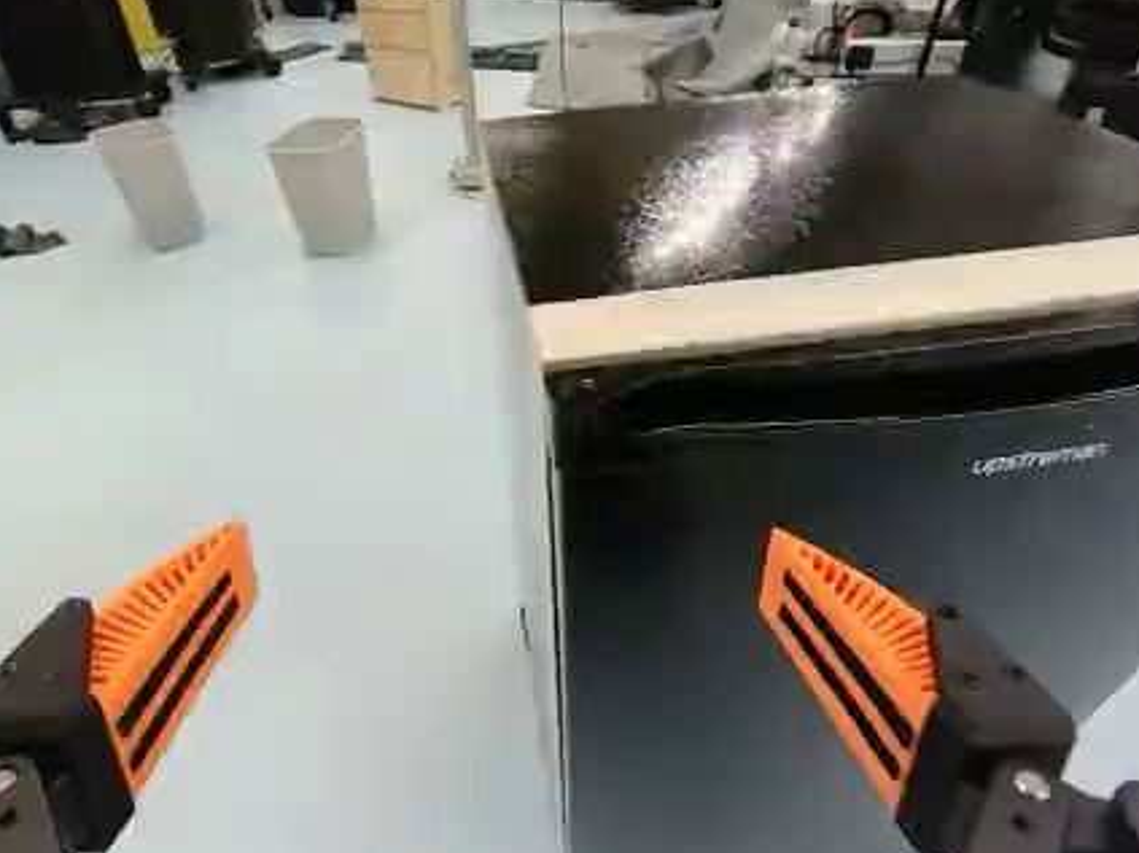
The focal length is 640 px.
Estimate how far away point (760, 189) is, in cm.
42.7
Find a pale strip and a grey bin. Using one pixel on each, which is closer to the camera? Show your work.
Pale strip: at (1121, 270), depth ≈ 32.5 cm
Grey bin: at (319, 162), depth ≈ 194.3 cm
Depths: 32.5 < 194.3
Answer: pale strip
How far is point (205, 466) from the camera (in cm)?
141.1
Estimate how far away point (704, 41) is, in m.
3.520
